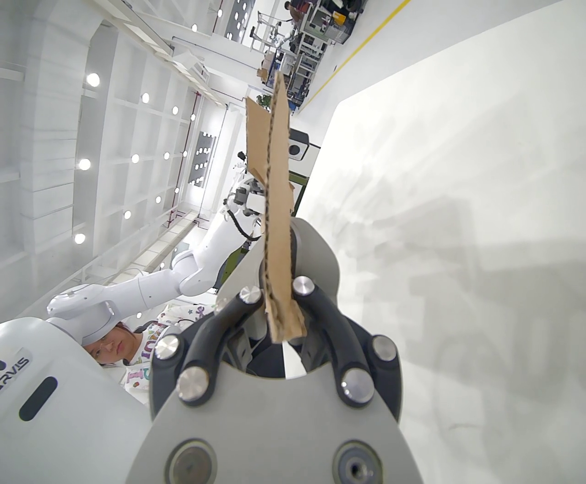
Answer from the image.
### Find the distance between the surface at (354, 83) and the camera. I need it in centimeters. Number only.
207.1

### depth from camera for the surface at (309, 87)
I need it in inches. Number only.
165.3

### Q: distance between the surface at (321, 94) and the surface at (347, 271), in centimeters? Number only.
354.5

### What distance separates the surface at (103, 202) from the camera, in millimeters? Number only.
4448

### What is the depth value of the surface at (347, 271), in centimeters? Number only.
33.4

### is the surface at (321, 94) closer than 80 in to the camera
No.

